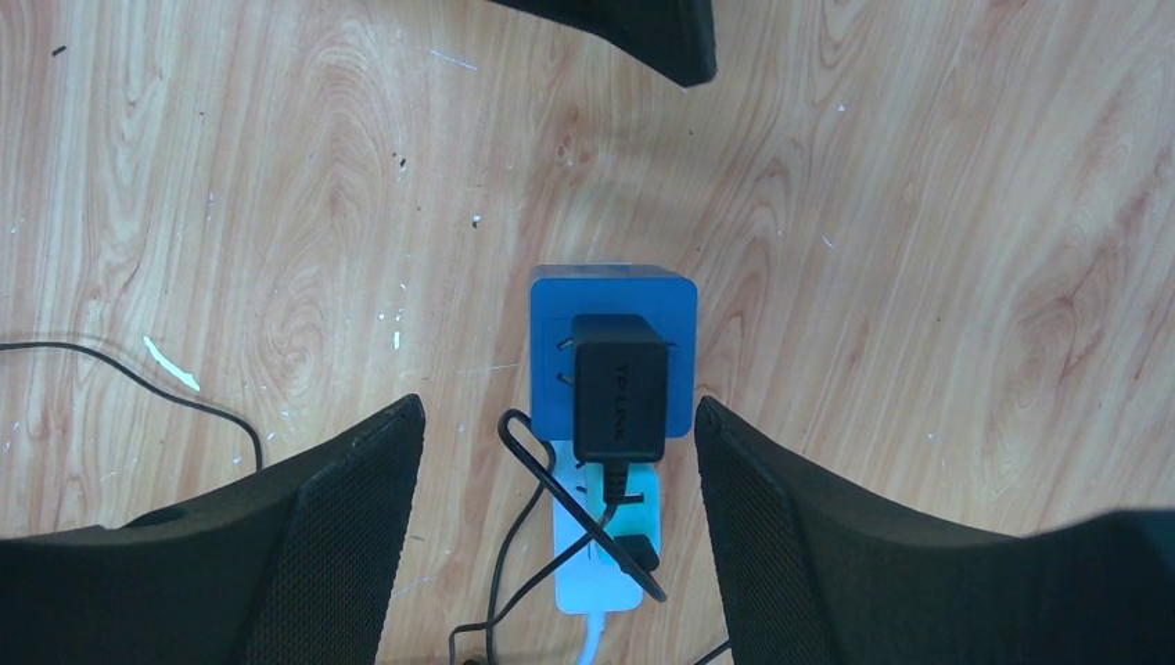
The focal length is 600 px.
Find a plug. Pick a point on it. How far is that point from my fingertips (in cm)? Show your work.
Where the fingertips would meet: pixel (558, 407), depth ≈ 14.9 cm
Plug: pixel (621, 392), depth ≈ 16.4 cm
Forward = object depth - fingertip depth = 16.4 - 14.9 = 1.5 cm
Right of the fingertips ≈ 1.7 cm
Down from the fingertips ≈ -0.2 cm
Straight-line distance = sqrt(forward^2 + right^2 + down^2) = sqrt(1.5^2 + 1.7^2 + (-0.2)^2) = 2.3 cm
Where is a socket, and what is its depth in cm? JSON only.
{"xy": [610, 295], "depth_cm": 20.7}
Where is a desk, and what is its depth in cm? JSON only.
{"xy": [956, 196], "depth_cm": 30.2}
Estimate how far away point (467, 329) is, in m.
0.292
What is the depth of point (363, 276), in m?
0.283
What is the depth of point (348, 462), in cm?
10.2
